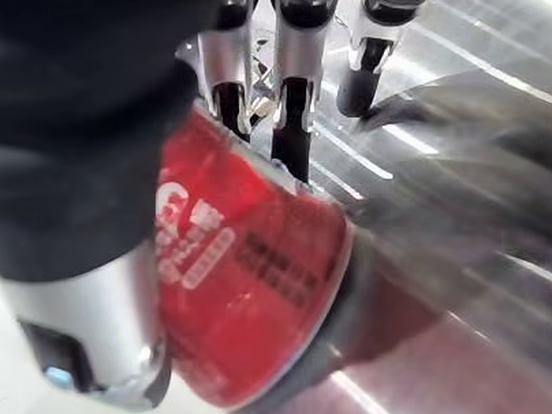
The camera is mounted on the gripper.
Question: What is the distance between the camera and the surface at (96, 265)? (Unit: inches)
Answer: 2.7 in.

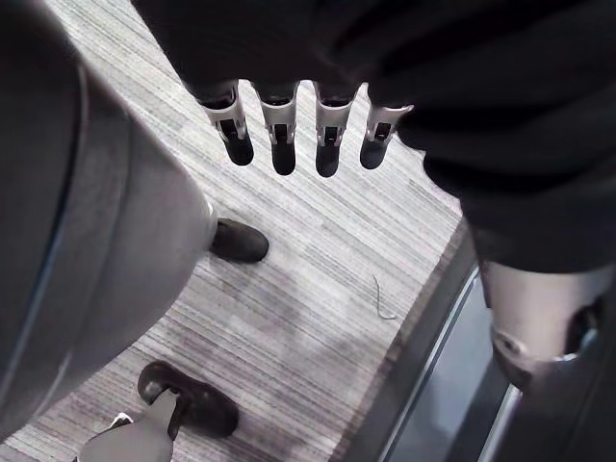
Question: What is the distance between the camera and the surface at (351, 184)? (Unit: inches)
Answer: 23.7 in.

